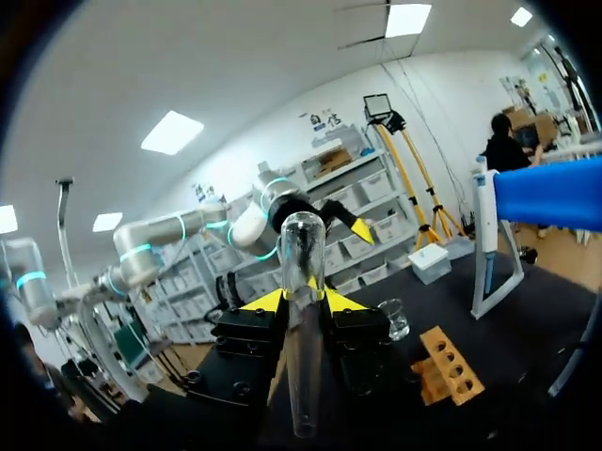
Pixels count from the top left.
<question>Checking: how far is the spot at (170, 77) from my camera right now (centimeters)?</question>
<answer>106.3</answer>
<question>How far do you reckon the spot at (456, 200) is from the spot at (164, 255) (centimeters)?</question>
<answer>426.8</answer>
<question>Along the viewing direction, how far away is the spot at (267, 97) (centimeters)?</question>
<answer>210.4</answer>
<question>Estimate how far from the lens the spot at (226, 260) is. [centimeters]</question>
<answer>209.6</answer>
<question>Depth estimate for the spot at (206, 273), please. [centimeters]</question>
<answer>239.1</answer>
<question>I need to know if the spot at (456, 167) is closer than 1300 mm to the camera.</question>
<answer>no</answer>
